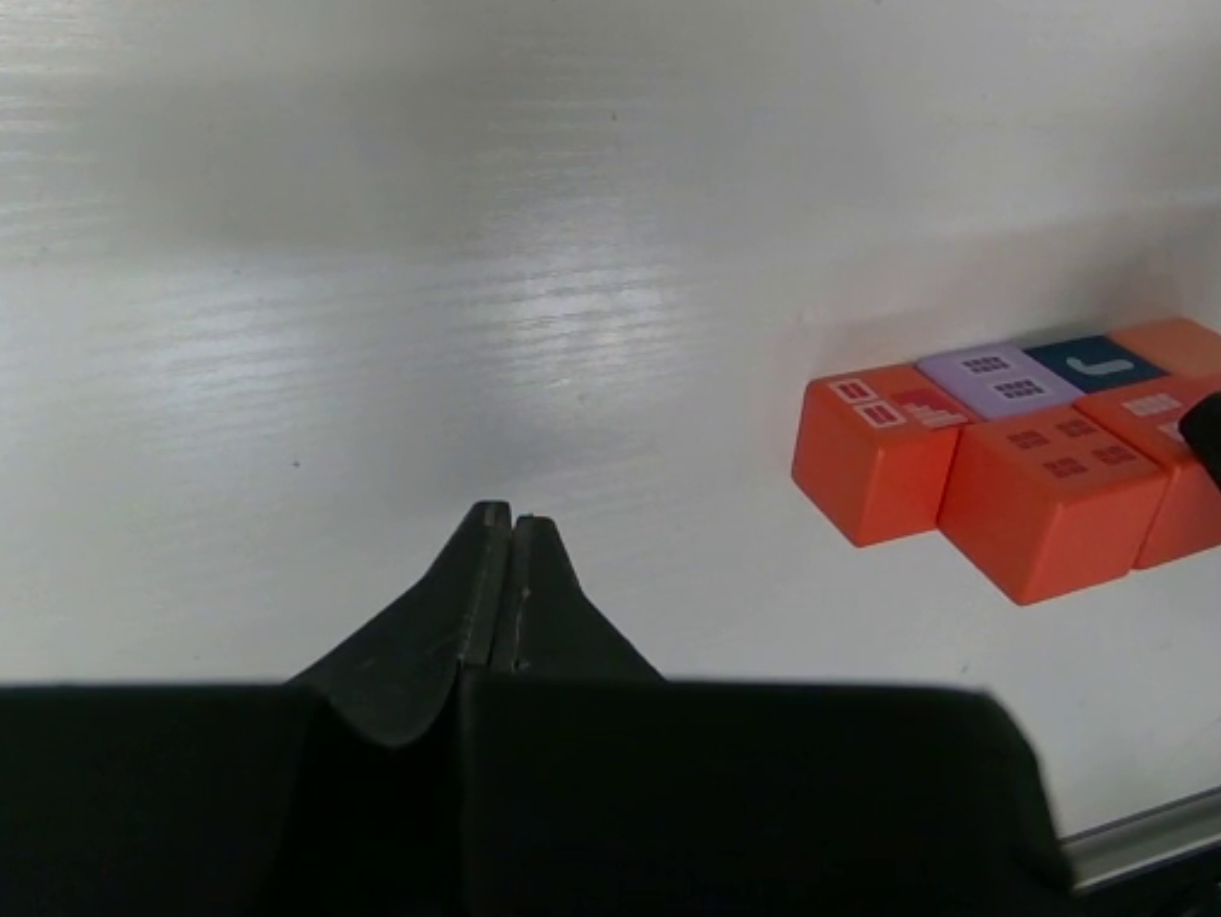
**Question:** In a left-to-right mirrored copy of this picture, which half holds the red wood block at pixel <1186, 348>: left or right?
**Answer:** left

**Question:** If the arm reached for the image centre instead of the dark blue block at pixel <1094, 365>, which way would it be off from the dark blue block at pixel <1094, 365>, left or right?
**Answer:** left

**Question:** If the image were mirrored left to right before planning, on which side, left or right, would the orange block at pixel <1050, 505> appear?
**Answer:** left

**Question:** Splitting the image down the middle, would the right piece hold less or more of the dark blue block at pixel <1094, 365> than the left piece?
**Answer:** more

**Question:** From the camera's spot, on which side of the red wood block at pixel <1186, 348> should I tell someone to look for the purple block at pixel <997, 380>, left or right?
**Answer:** left

